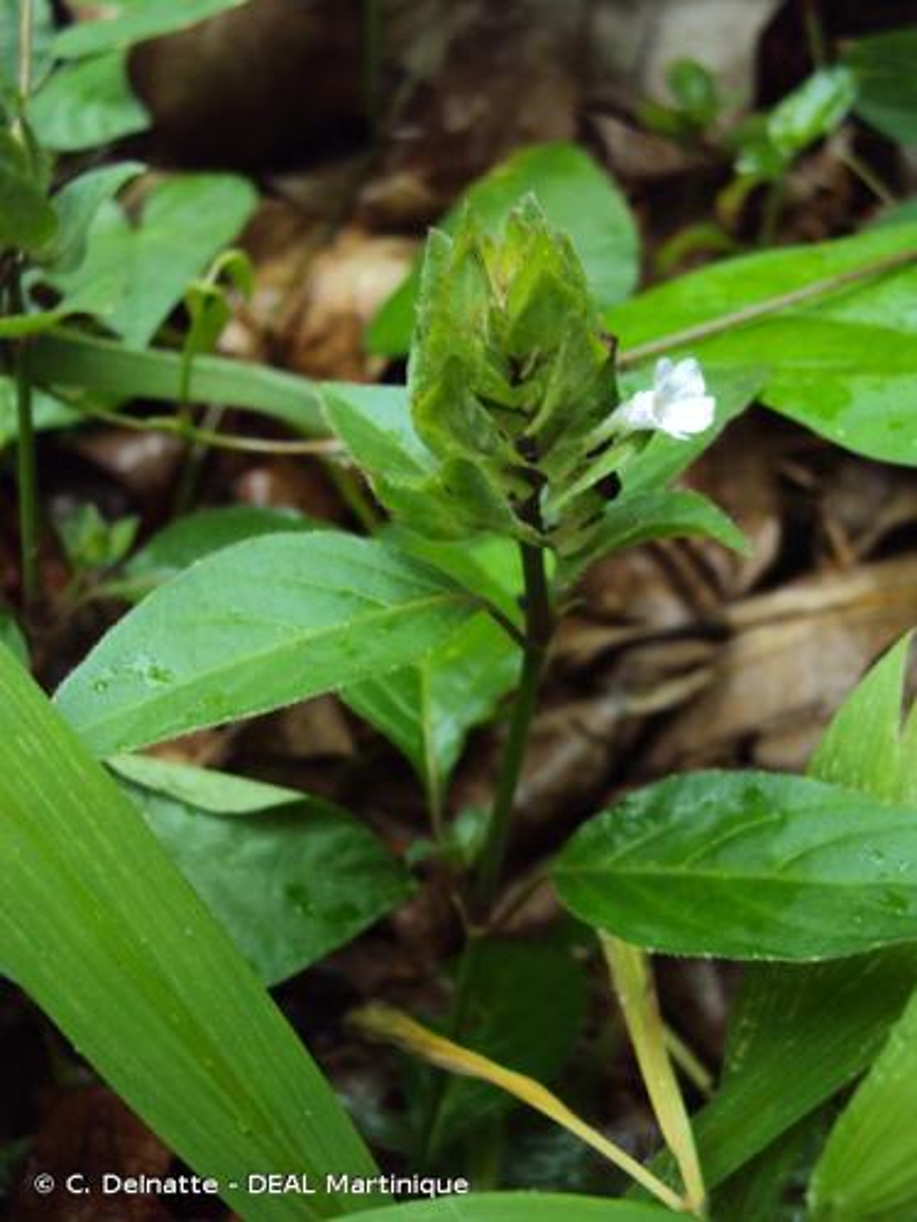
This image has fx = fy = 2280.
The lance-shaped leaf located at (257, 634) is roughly 0.025 metres across.
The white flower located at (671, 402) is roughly 0.012 metres across.
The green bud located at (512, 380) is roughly 0.029 metres across.
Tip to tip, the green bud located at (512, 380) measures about 0.048 metres.
